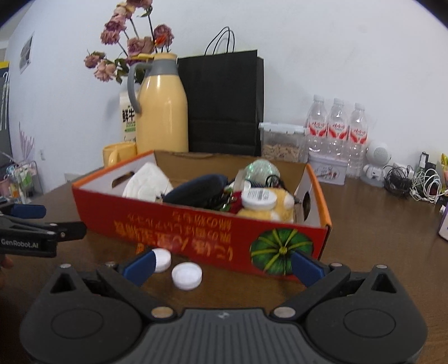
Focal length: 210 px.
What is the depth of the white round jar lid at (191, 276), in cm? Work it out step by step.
Physical span: about 3.0 cm
Opposite edges: (171, 276), (202, 276)
Apparent span = 202 - 171 = 31 px
Distance = focal length * physical span / apparent span = 210 * 3.0 / 31 = 20.3 cm
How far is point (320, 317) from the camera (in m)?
0.050
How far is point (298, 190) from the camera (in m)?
0.375
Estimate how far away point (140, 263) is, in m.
0.107
